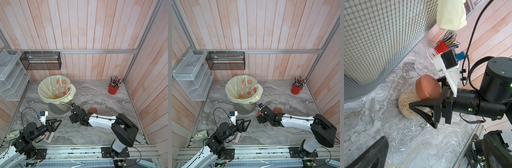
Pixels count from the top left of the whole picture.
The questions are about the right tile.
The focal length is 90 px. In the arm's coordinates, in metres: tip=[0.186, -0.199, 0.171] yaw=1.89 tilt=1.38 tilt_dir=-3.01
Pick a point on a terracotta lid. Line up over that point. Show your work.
Terracotta lid: at (428, 87)
Where the gripper would land: (373, 165)
Offset right in the picture ≈ 0.025 m
Offset up in the picture ≈ 0.129 m
Picture right, in the arm's axes = (cos(yaw), sin(yaw)) = (cos(1.89), sin(1.89)) = (-0.314, 0.949)
Picture up, in the arm's axes = (-sin(yaw), cos(yaw)) = (-0.949, -0.314)
Move = offset right × picture right + offset up × picture up = 0.025 × (-0.314, 0.949) + 0.129 × (-0.949, -0.314) = (-0.130, -0.017) m
New position = tip + move = (0.186, -0.199) + (-0.130, -0.017) = (0.056, -0.216) m
Distance to move = √((-0.130)² + (-0.017)²) = 0.131 m
Already lined up (within 0.02 m)? 0.131 ≥ 0.02, so no
